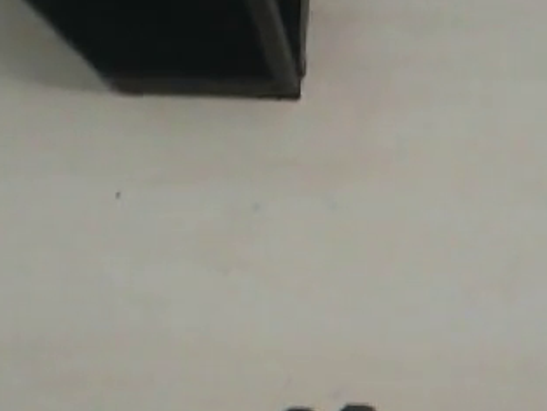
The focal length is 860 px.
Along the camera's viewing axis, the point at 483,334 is 42cm out.
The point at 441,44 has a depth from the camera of 47cm.
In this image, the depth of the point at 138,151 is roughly 48cm.
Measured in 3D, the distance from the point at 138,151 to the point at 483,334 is 21cm.
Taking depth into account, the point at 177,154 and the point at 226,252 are 6cm apart.
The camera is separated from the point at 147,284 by 46cm.
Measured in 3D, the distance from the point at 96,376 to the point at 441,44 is 26cm.
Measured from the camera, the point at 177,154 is 48cm away.
